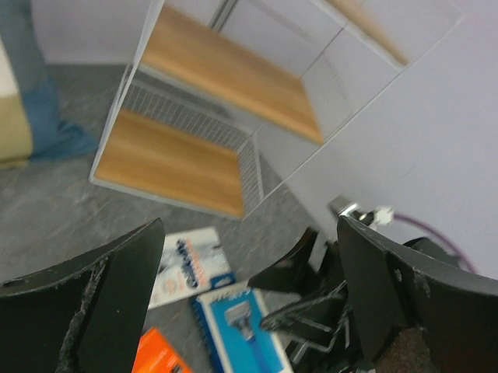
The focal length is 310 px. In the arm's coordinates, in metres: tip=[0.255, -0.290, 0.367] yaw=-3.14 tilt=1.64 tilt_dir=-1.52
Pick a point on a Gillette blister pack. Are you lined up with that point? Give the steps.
Gillette blister pack: at (230, 311)
Going straight down, the gripper lands: below the picture
Gap right in the picture ≈ 0.164 m
Gap up in the picture ≈ 0.106 m
Picture right, in the arm's axes = (cos(yaw), sin(yaw)) = (cos(-3.14), sin(-3.14)) = (-1.000, -0.002)
Picture up, in the arm's axes = (-sin(yaw), cos(yaw)) = (0.002, -1.000)
Move = gap right * picture right + gap up * picture up = 0.164 * (-1.000, -0.002) + 0.106 * (0.002, -1.000) = (-0.164, -0.106) m
Goal = tip + move = (0.255, -0.290) + (-0.164, -0.106) = (0.091, -0.396) m
Length of the move = sqrt((-0.164)^2 + (-0.106)^2) = 0.195 m
Lined up (within 0.02 m)? 0.195 >= 0.02, so no
